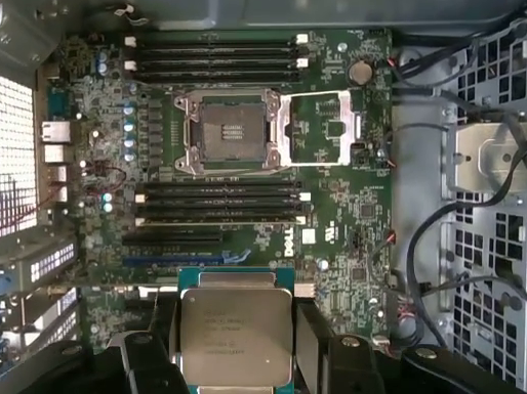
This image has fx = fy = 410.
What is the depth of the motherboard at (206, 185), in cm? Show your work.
True size ≈ 28.8 cm
Edge pixels: (69, 191), (390, 178)
Size in the image = sqrt((390 - 69)^2 + (191 - 178)^2) = 321 px
Distance = focal length * true size / size in the image = 410 * 28.8 / 321 = 36.8 cm
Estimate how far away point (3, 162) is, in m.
0.278
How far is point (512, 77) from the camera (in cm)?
29.8
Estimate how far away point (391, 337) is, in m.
0.375
